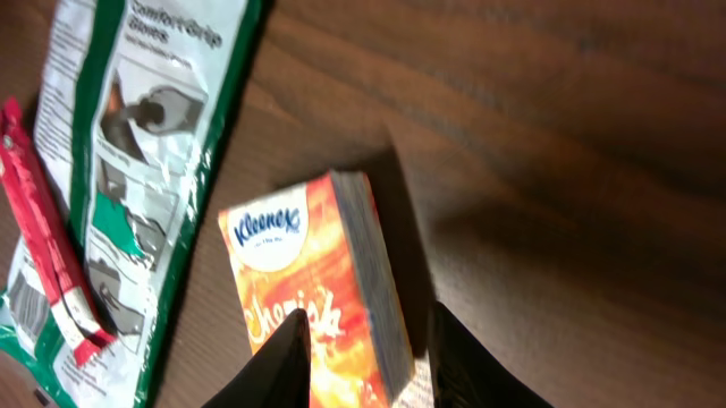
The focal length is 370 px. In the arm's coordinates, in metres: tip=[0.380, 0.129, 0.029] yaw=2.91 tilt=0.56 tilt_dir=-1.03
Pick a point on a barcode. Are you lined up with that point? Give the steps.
Barcode: at (26, 299)
Where the gripper would land: (376, 321)
Offset right in the image ≈ -0.227 m
Offset up in the image ≈ -0.029 m (measured parallel to the ground, though from here the point appears above the landing spot)
Image right, in the arm's axes = (cos(yaw), sin(yaw)) = (cos(2.91), sin(2.91)) = (-0.973, 0.230)
Image up, in the arm's axes = (-sin(yaw), cos(yaw)) = (-0.230, -0.973)
Move = offset right * image right + offset up * image up = -0.227 * (-0.973, 0.230) + (-0.029) * (-0.230, -0.973) = (0.228, -0.024) m
New position = tip + move = (0.380, 0.129) + (0.228, -0.024) = (0.608, 0.105) m
Length of the move = sqrt(0.228^2 + (-0.024)^2) = 0.229 m
Lined up (within 0.02 m)? 0.229 >= 0.02, so no
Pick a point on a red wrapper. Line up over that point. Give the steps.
Red wrapper: at (36, 214)
Where the gripper would land: (376, 321)
Offset right in the image ≈ -0.198 m
Offset up in the image ≈ 0.022 m
Image right, in the arm's axes = (cos(yaw), sin(yaw)) = (cos(2.91), sin(2.91)) = (-0.973, 0.230)
Image up, in the arm's axes = (-sin(yaw), cos(yaw)) = (-0.230, -0.973)
Move = offset right * image right + offset up * image up = -0.198 * (-0.973, 0.230) + 0.022 * (-0.230, -0.973) = (0.188, -0.067) m
New position = tip + move = (0.380, 0.129) + (0.188, -0.067) = (0.568, 0.062) m
Length of the move = sqrt(0.188^2 + (-0.067)^2) = 0.200 m
Lined up to begin with (within 0.02 m)? 0.200 >= 0.02, so no
